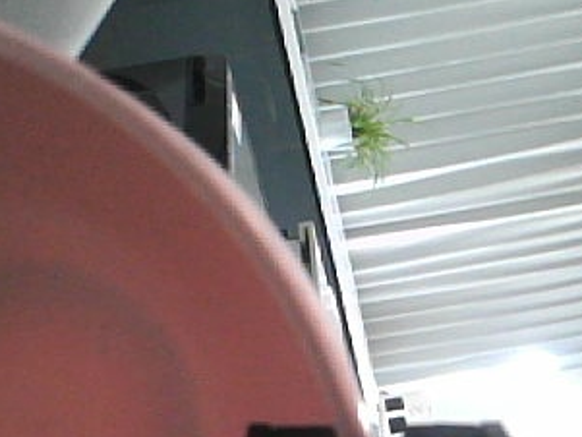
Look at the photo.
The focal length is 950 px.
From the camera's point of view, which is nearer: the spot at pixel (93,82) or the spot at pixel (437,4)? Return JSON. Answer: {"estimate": "spot at pixel (93,82)"}
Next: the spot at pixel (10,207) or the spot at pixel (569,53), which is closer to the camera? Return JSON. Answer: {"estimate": "spot at pixel (10,207)"}
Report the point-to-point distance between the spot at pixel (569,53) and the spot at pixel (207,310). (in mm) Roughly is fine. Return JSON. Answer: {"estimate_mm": 3315}
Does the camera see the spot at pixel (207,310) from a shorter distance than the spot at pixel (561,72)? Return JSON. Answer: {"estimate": true}
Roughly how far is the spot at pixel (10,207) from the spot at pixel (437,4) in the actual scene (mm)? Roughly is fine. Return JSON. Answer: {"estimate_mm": 3104}
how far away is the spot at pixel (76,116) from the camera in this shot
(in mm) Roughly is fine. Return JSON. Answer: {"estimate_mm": 132}
